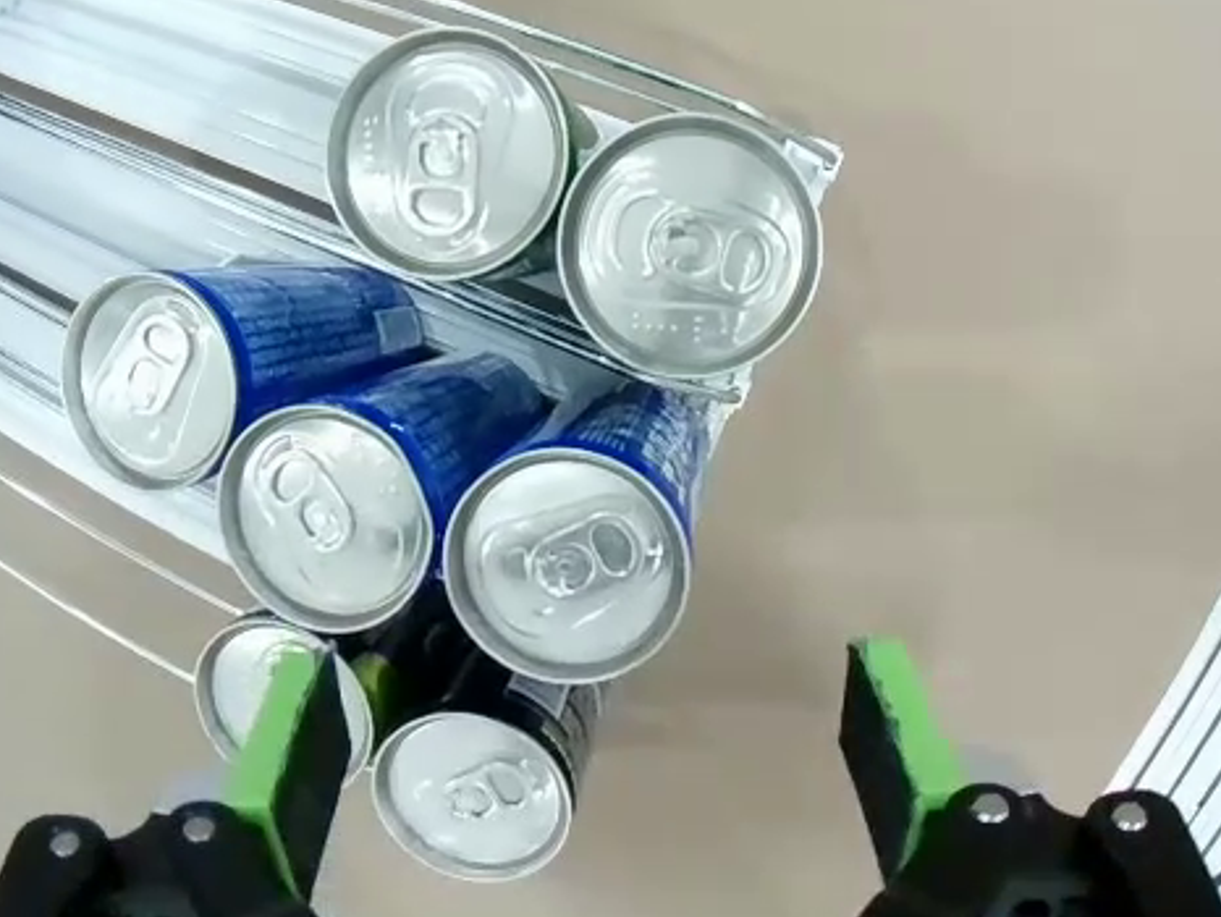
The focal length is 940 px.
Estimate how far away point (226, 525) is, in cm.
20.3
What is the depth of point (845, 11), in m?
0.30
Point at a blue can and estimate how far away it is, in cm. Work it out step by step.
Location: (572, 533)
Edges: (458, 512), (691, 546)
Span in the image = √((691 - 458)² + (546 - 512)²) = 235 px
Physical span ≈ 4.9 cm
Depth = focal length · physical span / span in the image = 940 · 4.9 / 235 = 19.6 cm
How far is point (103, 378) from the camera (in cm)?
20.8
